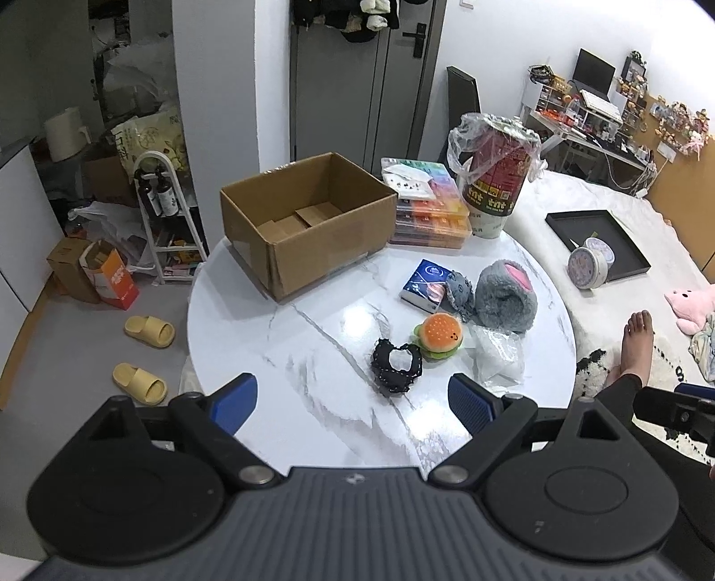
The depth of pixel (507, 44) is 1.343 meters.
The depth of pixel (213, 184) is 1.032 meters.
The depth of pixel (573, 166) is 1.735 meters.
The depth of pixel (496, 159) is 0.438 meters.
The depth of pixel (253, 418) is 0.320 meters.
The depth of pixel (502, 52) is 1.387 meters.
